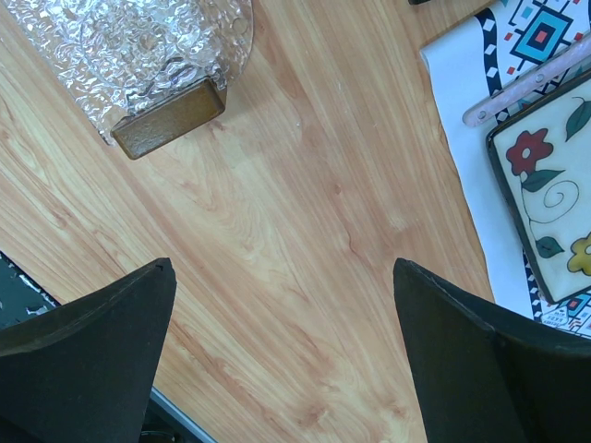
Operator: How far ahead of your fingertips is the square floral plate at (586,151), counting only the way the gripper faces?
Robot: 7 in.
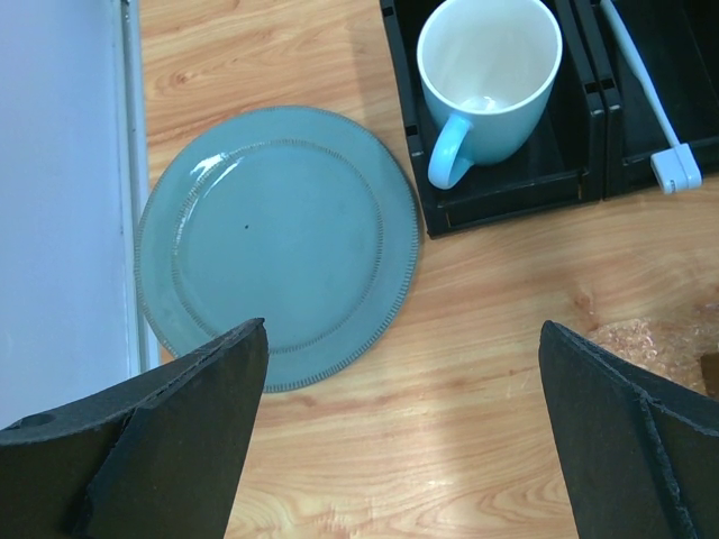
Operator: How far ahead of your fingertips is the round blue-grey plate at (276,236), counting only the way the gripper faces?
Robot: 7 in.
